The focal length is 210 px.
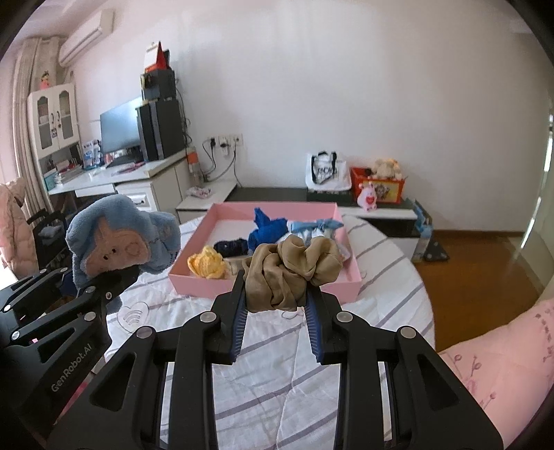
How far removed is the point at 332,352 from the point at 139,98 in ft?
6.378

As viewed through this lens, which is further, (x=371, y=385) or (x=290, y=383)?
(x=290, y=383)

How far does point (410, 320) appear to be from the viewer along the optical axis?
26.5cm

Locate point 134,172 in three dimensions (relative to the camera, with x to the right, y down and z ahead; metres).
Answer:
(-0.879, -0.328, 1.109)

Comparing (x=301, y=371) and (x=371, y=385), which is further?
(x=301, y=371)

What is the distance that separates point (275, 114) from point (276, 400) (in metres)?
1.522

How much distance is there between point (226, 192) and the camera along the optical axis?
59.11 inches

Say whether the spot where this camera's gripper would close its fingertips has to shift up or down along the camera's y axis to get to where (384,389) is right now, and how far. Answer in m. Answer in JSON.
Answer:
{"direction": "down", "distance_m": 0.115}

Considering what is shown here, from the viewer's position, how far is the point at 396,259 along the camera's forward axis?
0.391 m

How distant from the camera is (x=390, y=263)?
1.251 ft

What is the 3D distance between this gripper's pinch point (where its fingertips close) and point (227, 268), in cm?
24.0

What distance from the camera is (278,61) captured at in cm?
114.6

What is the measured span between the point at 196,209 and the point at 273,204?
0.967m

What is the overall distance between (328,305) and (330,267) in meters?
0.018

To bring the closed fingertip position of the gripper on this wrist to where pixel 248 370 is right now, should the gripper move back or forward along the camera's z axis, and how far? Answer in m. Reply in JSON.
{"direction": "forward", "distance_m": 0.098}

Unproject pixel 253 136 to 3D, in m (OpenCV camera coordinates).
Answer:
(-0.153, -0.644, 1.460)

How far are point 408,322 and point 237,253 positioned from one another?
330 millimetres

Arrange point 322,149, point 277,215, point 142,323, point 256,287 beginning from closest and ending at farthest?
1. point 256,287
2. point 142,323
3. point 277,215
4. point 322,149

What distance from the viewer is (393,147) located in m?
1.344

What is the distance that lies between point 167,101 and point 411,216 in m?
1.849

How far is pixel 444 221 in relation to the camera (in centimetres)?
157.4

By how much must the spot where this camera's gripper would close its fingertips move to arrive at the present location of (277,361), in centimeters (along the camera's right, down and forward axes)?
(0.3, 14.2, 10.8)

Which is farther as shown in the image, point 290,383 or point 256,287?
point 290,383

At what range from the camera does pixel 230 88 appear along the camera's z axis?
4.210 ft

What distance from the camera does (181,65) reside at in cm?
119.5

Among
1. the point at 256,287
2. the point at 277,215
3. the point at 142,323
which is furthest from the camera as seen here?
the point at 277,215

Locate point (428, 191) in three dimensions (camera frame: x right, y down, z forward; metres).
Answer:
(1.310, -0.288, 1.462)
